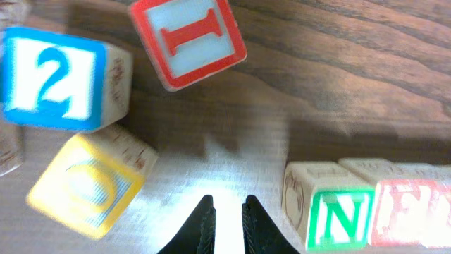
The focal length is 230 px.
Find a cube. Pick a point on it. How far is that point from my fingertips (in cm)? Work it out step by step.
Where the fingertips would meet: at (224, 208), depth ≈ 9.5 cm
Cube: at (85, 190), depth ≈ 8.1 cm
Forward = object depth - fingertip depth = 8.1 - 9.5 = -1.4 cm
Right of the fingertips ≈ -5.0 cm
Down from the fingertips ≈ -1.1 cm
Distance = sqrt(forward^2 + right^2 + down^2) = sqrt((-1.4)^2 + (-5.0)^2 + (-1.1)^2) = 5.3 cm
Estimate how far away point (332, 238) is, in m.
0.100
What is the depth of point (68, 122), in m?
0.076
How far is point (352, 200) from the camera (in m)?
0.097
